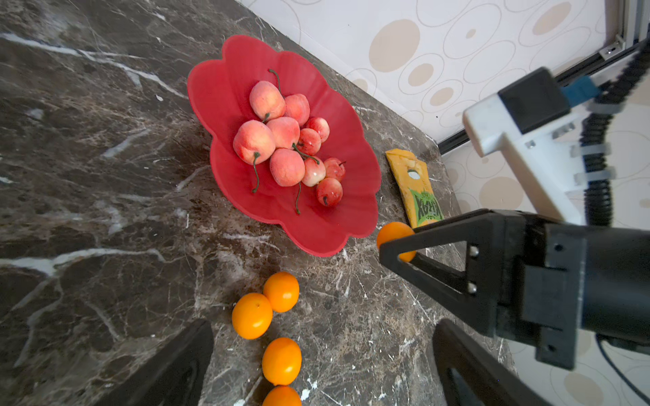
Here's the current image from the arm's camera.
Looking through the camera, point (70, 202) is about 15.8 cm away.
In this image, point (211, 35) is behind point (240, 205) by roughly 11.0 cm.
Between point (478, 77) and point (272, 271), the one closer to the camera is point (272, 271).
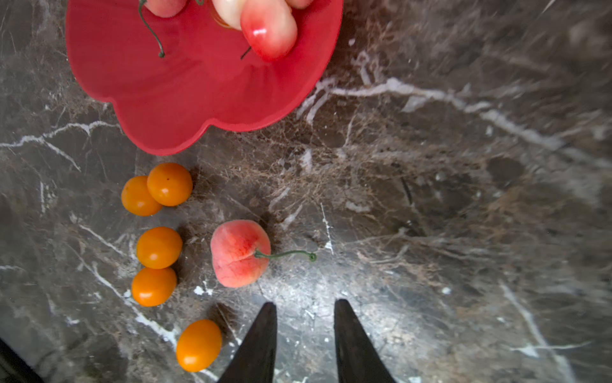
Looking through the camera, point (481, 261) is about 12.1 cm away.
In this image, point (111, 316) is behind point (197, 13) by roughly 6.2 cm.
Between point (493, 345) and point (140, 322), the one closer to the camera is point (493, 345).
